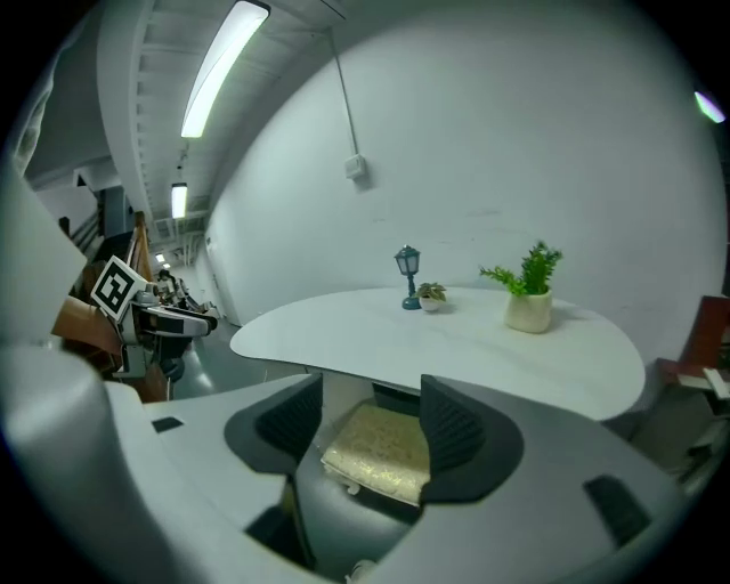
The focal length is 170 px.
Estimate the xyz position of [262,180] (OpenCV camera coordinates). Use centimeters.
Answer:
(-89.8, -96.9, 121.5)

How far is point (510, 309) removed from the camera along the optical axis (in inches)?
12.32

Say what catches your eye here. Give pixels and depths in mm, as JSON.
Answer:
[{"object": "stool", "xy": [383, 449], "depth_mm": 401}]

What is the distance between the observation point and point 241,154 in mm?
1349

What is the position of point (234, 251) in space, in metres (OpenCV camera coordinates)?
(-1.843, -0.566, 2.036)

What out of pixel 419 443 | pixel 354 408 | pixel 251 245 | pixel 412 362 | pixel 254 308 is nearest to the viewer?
pixel 412 362

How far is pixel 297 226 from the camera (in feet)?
3.65

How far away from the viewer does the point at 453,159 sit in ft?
1.70

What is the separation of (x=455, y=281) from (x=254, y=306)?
2.33 metres

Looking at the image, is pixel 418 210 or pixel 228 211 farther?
pixel 228 211

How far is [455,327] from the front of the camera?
37.9 cm

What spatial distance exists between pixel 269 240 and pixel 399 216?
1.20 meters

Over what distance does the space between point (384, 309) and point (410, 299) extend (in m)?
0.09

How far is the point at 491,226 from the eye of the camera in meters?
0.53

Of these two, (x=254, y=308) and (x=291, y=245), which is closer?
(x=291, y=245)

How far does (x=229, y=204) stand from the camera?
5.872 ft

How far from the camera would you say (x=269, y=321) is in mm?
683

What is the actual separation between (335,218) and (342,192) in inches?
5.81
